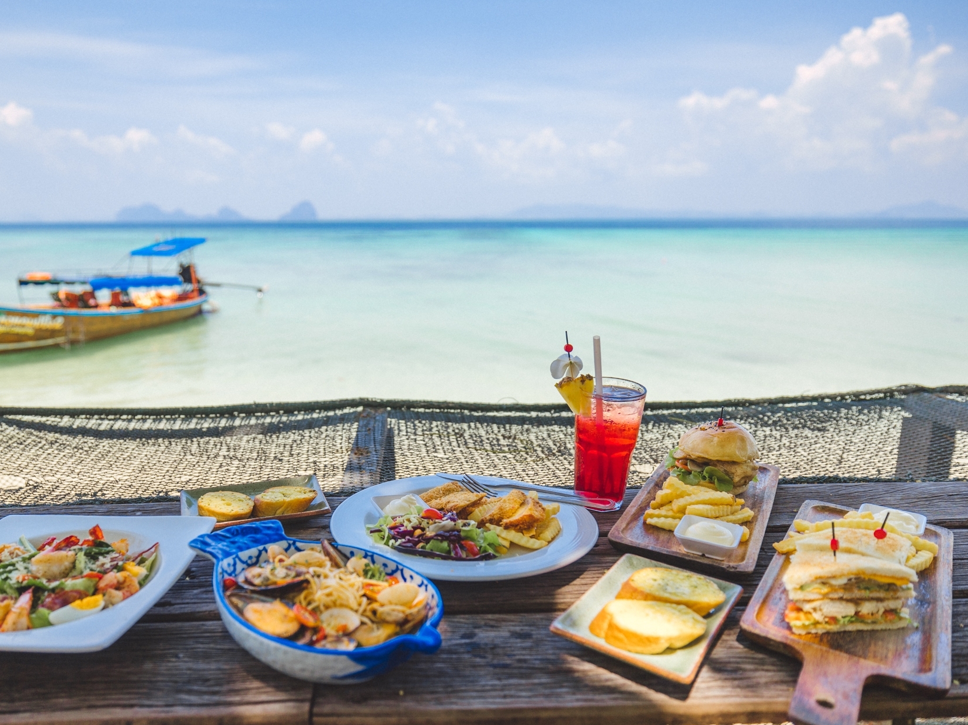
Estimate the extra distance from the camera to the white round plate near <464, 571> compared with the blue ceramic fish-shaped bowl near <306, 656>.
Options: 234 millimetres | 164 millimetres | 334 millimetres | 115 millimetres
164 millimetres
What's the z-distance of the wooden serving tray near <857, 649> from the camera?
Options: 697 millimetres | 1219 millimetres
697 millimetres
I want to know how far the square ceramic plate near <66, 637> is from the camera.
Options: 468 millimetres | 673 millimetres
673 millimetres
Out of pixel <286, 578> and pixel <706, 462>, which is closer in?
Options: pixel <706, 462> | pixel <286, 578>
pixel <286, 578>
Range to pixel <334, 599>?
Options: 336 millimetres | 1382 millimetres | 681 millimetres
681 millimetres
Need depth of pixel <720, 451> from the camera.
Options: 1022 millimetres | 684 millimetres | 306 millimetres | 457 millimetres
1022 millimetres
